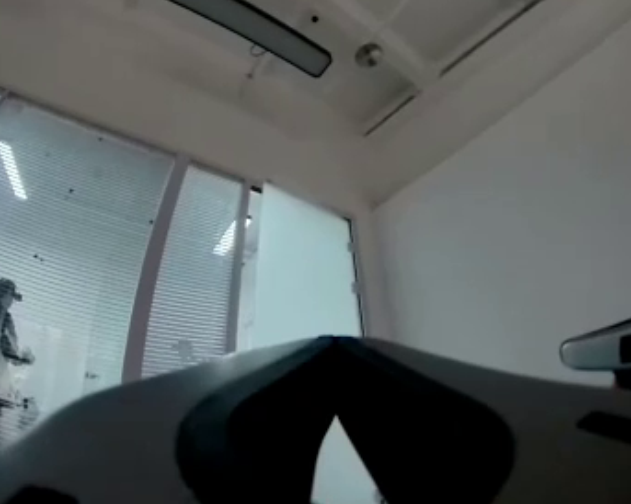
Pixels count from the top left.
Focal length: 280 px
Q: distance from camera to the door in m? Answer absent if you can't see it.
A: 1.79 meters
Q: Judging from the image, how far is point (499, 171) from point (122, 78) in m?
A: 2.62 meters
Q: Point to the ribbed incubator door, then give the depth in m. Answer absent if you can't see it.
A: absent
